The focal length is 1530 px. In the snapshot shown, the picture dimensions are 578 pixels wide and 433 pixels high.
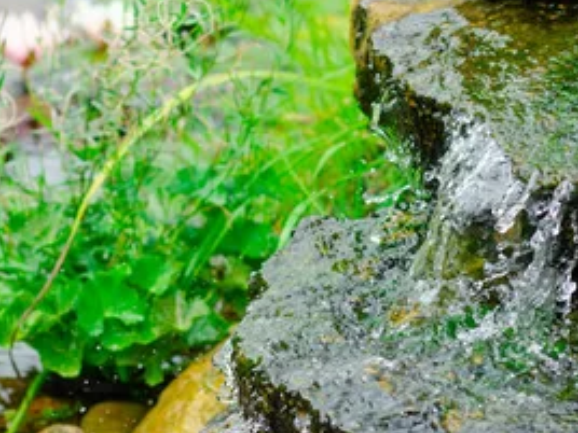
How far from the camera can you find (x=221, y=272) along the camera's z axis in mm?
3612

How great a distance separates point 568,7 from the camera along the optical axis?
3.07 metres

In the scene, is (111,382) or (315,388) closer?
(315,388)

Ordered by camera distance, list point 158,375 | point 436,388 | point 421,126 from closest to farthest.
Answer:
point 436,388, point 421,126, point 158,375

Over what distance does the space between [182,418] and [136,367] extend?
344 mm

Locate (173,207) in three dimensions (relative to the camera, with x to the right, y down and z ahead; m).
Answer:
(-0.26, -0.02, 3.44)

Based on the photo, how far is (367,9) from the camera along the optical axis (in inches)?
125

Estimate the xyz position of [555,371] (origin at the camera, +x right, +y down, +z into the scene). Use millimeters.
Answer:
(420, 246, 2445)

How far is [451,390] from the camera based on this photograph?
7.82 feet

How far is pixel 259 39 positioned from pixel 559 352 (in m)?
1.86

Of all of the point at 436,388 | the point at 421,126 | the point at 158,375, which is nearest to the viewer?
the point at 436,388

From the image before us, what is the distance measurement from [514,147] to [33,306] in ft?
3.77

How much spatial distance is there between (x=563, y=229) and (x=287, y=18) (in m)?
1.42

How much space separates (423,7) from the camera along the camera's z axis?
3.14 m

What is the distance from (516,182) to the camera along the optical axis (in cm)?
255

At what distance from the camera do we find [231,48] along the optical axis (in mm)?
4679

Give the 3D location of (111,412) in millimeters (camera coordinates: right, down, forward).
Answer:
(-400, 442, 3423)

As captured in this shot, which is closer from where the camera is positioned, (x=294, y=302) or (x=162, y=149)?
(x=294, y=302)

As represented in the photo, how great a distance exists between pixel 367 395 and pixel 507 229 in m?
0.40

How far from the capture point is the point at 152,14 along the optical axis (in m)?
3.13

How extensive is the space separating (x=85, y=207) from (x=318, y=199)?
0.66 meters

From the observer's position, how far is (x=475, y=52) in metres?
2.91

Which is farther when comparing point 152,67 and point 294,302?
point 152,67
